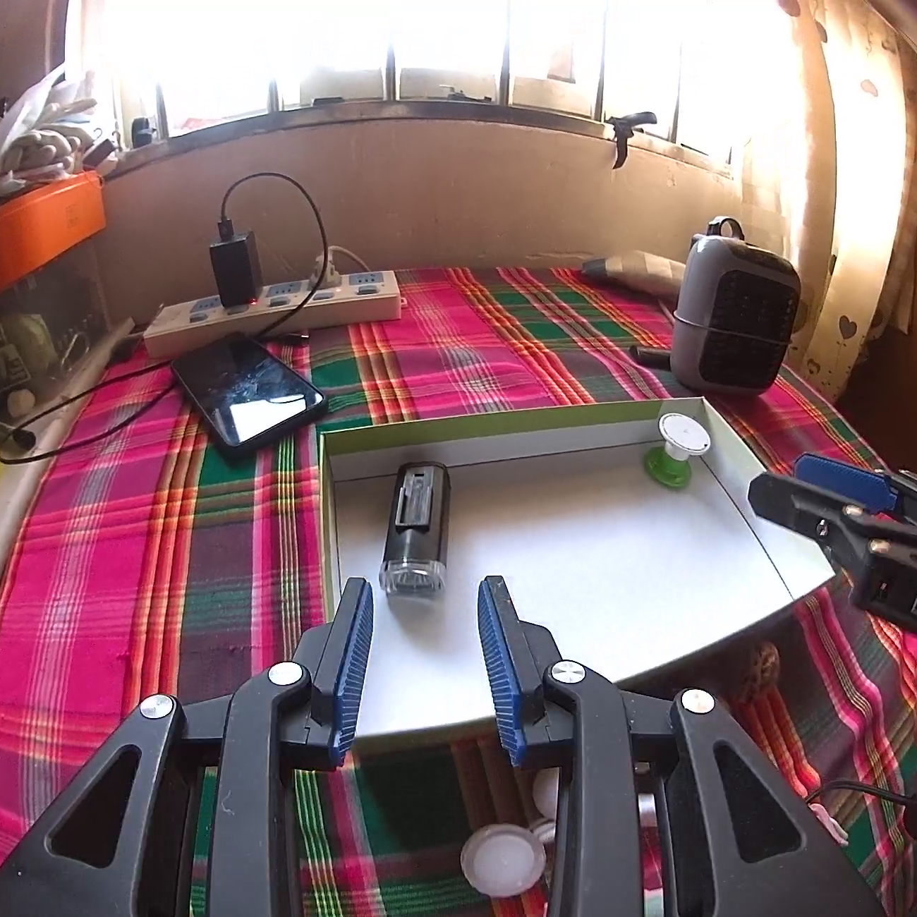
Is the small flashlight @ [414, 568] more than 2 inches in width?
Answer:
No.
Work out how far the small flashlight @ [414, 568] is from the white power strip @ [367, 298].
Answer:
roughly 11.0 inches
